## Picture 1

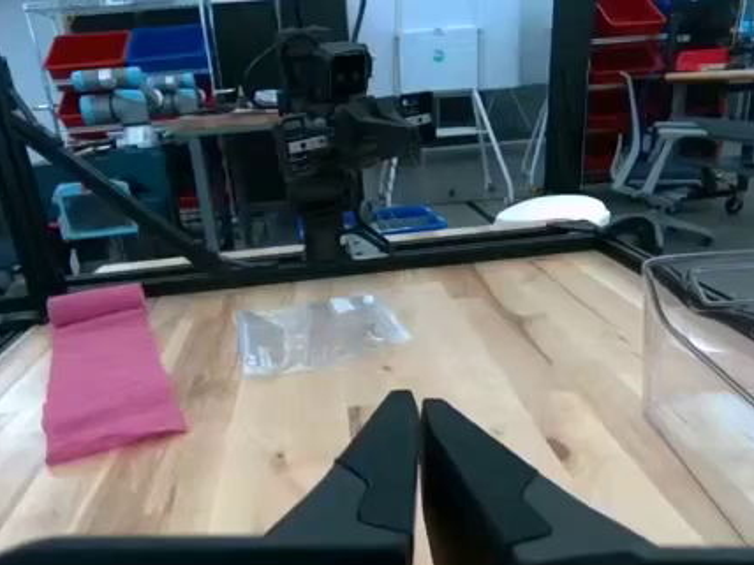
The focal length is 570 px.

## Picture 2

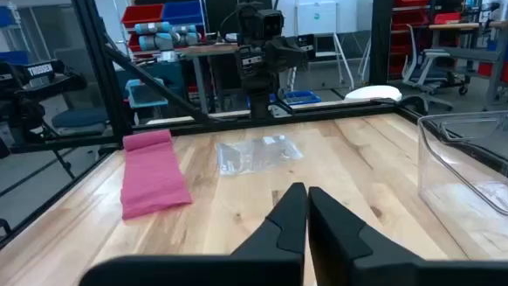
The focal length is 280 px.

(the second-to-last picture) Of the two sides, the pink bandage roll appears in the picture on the left.
